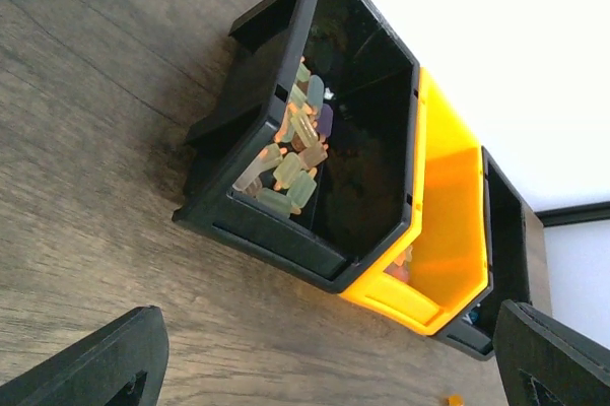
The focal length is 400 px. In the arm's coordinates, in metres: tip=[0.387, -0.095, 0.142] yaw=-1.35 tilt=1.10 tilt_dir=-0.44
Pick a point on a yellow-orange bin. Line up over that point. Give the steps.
Yellow-orange bin: pixel (450, 271)
Where the gripper would land: (104, 329)
Error right in the picture ≈ 0.247 m
Error up in the picture ≈ 0.043 m
Picture right, in the arm's axes = (cos(yaw), sin(yaw)) = (cos(-1.35), sin(-1.35)) = (0.219, -0.976)
Picture up, in the arm's axes = (-sin(yaw), cos(yaw)) = (0.976, 0.219)
Move = error right × picture right + error up × picture up = 0.247 × (0.219, -0.976) + 0.043 × (0.976, 0.219) = (0.096, -0.232) m
New position = tip + move = (0.387, -0.095) + (0.096, -0.232) = (0.483, -0.327) m
Length of the move = √(0.096² + (-0.232)²) = 0.251 m
Lined up before moving (within 0.02 m)? 0.251 ≥ 0.02, so no
